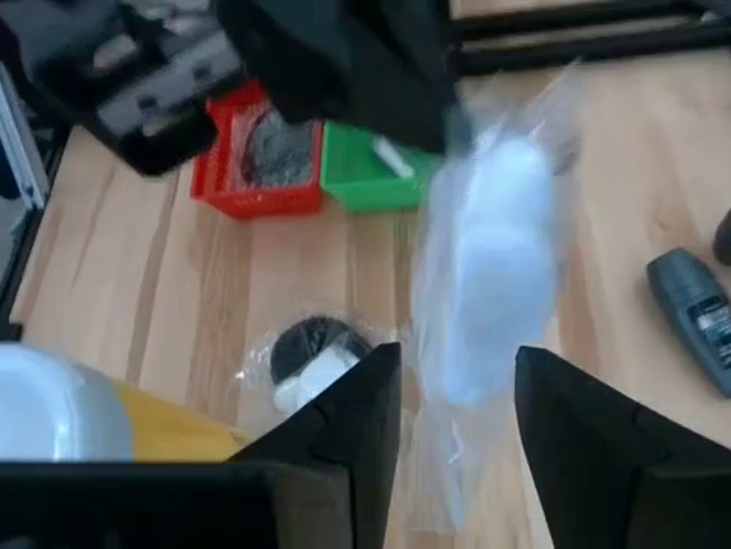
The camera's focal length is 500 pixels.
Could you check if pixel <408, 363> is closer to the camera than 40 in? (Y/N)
Y
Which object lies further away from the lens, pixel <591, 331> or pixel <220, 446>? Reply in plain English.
The more distant is pixel <591, 331>.
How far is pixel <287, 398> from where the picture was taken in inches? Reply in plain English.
14.8 in, roughly.
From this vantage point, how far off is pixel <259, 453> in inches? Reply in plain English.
Around 2.5 in.
